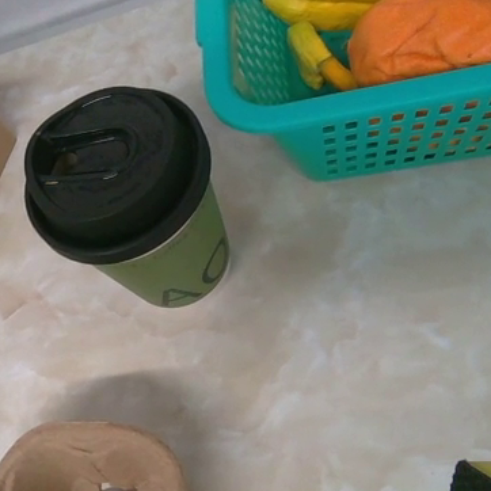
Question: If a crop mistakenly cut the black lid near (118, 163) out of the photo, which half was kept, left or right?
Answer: right

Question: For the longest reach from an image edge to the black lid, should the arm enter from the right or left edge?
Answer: right

